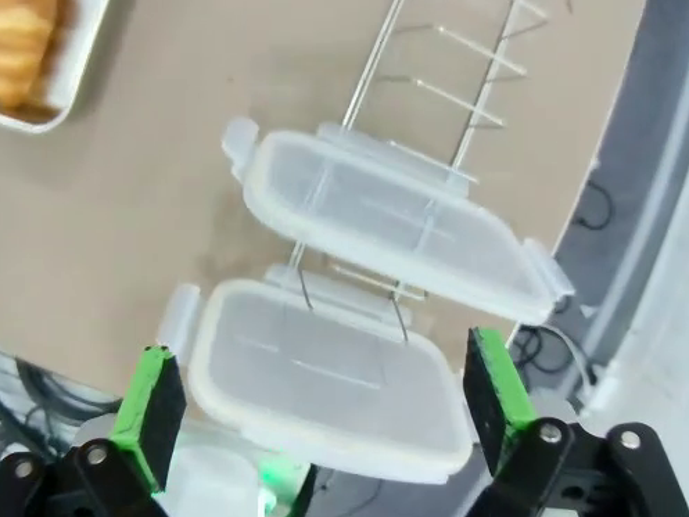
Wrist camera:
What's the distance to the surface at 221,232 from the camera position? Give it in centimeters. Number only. 37.8
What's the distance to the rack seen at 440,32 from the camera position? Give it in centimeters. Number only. 36.0
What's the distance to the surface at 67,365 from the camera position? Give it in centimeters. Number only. 39.2
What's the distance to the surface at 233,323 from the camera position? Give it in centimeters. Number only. 34.0
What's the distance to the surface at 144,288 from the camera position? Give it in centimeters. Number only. 38.0
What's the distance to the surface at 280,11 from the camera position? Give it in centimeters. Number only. 34.0
